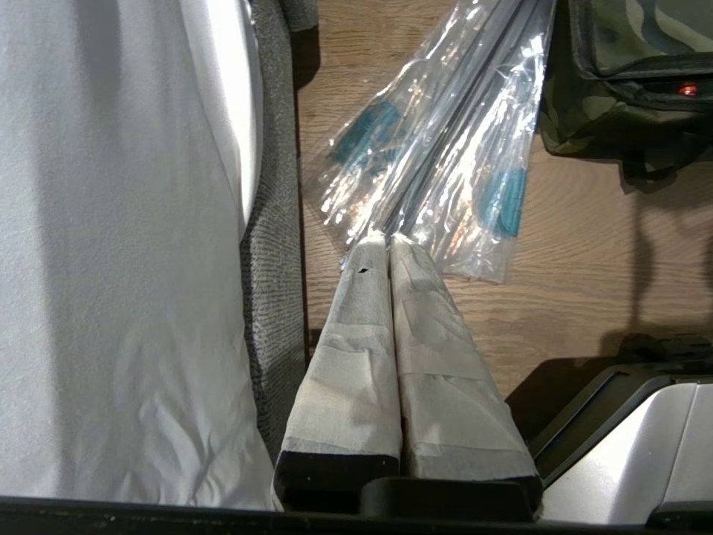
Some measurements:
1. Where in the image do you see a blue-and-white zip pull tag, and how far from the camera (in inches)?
No blue-and-white zip pull tag in view.
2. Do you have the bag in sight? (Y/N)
Y.
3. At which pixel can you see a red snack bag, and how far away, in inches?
No red snack bag in this image.
